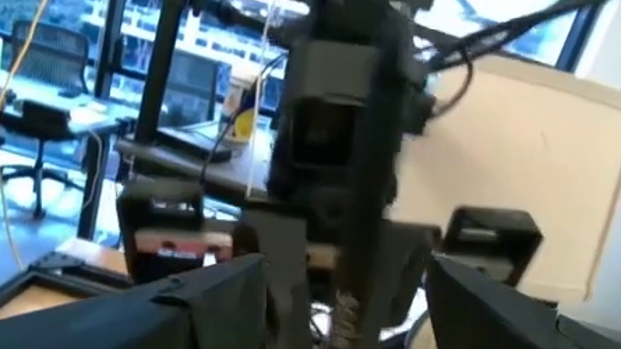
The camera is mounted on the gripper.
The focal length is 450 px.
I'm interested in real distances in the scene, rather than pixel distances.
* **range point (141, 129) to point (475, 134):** 833 mm
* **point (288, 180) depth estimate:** 209 mm
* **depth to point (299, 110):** 196 mm
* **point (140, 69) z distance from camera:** 3318 mm
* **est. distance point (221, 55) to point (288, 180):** 3192 mm
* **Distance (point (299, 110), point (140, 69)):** 3448 mm
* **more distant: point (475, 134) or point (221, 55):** Point (221, 55)
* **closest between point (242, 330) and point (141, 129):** Point (242, 330)
